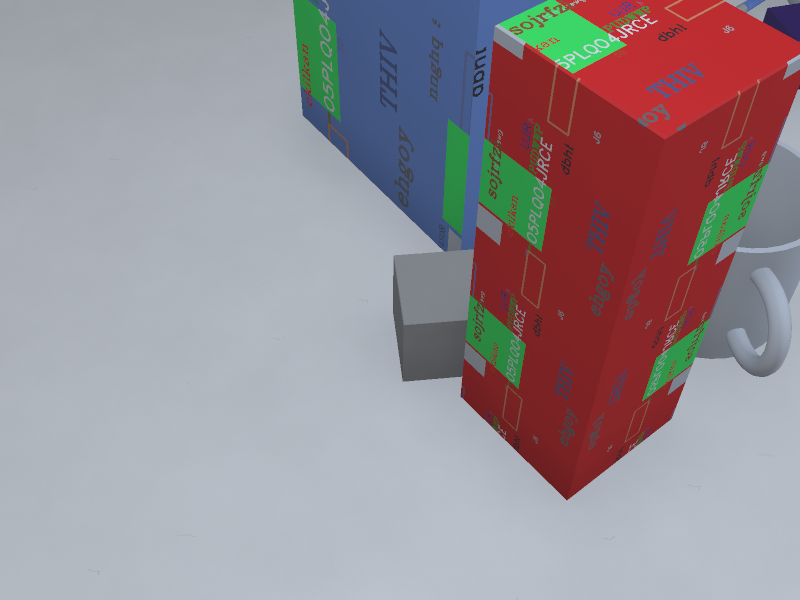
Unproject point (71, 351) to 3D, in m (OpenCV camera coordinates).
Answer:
(-0.168, 0.026, 0.503)

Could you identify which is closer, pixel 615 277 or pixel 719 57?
pixel 719 57

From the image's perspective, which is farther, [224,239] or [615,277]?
[224,239]

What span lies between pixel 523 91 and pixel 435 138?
173mm

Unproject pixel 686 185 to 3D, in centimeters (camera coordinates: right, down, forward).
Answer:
(9.3, -3.7, 31.8)

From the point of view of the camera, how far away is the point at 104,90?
2.113ft

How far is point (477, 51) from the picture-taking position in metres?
0.437

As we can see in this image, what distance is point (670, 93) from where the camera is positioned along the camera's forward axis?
301 mm

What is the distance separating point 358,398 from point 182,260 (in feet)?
0.448

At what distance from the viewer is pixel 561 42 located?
31.8cm

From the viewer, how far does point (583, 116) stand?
1.022ft

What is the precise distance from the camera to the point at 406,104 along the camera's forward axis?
510mm

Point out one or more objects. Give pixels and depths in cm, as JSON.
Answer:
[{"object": "block", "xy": [431, 312], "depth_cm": 46.2}]

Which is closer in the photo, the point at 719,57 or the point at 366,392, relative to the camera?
the point at 719,57

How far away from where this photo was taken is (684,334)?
410 millimetres

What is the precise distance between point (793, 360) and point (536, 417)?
159 mm

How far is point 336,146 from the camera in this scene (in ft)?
1.988

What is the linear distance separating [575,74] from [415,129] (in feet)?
0.699
